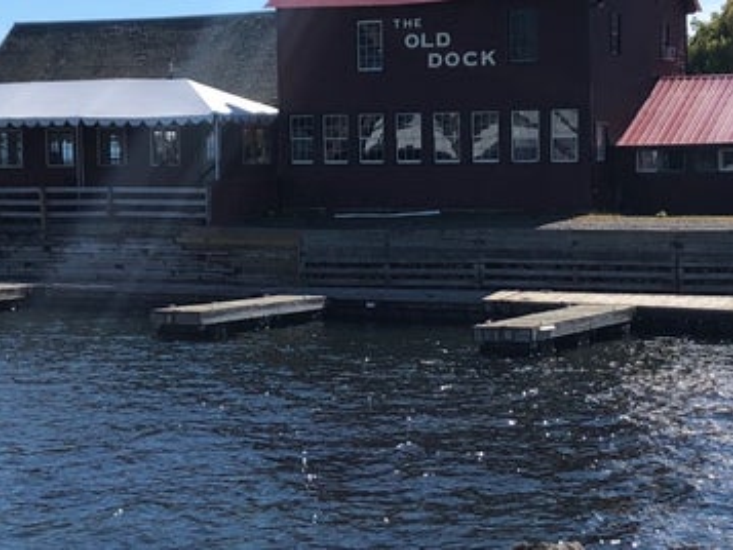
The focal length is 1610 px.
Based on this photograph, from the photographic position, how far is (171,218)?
121 feet

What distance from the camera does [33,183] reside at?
4144 cm

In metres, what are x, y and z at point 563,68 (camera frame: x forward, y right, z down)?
(38.02, 4.60, -4.83)

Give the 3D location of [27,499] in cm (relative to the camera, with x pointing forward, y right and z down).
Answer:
(1742, -369, 245)

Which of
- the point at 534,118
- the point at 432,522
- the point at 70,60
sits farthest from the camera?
the point at 70,60

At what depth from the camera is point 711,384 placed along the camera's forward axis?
2355 cm

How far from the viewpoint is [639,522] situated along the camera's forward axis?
16.3 m

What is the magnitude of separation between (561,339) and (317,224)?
39.5 ft

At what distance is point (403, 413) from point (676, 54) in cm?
2654

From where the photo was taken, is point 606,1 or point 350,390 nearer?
point 350,390

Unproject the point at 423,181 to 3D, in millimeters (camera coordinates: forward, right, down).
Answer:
(39332, 1393, -2270)

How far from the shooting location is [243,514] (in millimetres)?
16755

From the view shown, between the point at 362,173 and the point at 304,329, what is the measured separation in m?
10.4

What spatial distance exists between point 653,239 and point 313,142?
40.4 ft

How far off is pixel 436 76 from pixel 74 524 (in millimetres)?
24220

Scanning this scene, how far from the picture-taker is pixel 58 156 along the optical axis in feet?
136

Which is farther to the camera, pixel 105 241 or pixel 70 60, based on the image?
pixel 70 60

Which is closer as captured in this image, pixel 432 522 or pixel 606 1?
pixel 432 522

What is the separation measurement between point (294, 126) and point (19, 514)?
24.7 metres

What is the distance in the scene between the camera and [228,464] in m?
18.9

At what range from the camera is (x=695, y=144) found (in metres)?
39.0

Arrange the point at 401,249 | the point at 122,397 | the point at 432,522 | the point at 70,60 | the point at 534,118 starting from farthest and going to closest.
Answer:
1. the point at 70,60
2. the point at 534,118
3. the point at 401,249
4. the point at 122,397
5. the point at 432,522

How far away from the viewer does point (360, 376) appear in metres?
24.9
